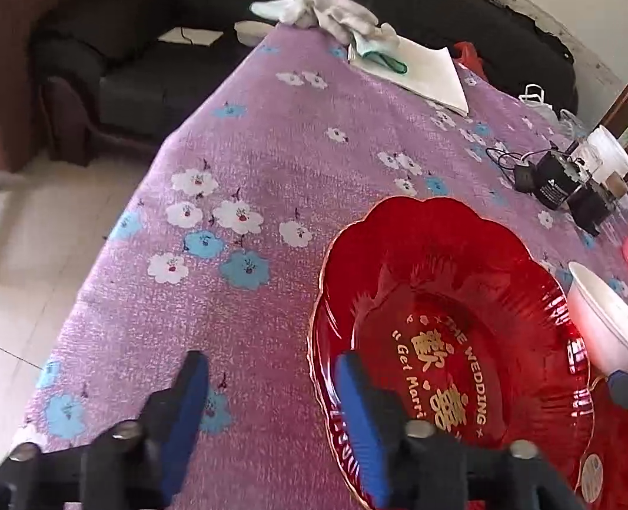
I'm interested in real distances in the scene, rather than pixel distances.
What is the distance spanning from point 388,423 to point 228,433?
3.54 inches

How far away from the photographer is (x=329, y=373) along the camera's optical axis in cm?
12.9

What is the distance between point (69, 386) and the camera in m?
0.125

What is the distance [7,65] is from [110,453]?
1.196 metres

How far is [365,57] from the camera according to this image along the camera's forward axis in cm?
40.7

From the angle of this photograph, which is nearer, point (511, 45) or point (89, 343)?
point (89, 343)

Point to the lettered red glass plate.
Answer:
(446, 357)

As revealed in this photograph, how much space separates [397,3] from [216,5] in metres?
0.656

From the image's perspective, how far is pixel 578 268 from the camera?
0.256 m

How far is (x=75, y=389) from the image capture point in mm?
126

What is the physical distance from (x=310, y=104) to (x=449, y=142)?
16.0cm

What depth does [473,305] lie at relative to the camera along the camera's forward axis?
0.748 ft

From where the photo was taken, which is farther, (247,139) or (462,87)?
(462,87)

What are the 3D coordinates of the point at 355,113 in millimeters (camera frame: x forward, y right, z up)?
(331, 42, 137)

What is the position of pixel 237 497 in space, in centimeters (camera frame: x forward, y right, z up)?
(12.5, -3.0, -10.2)

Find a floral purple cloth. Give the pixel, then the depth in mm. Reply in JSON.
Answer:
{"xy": [275, 175], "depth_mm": 232}

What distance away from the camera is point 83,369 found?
0.132 meters

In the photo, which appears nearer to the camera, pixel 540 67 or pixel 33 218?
pixel 33 218

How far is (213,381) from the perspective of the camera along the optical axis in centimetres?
15.0
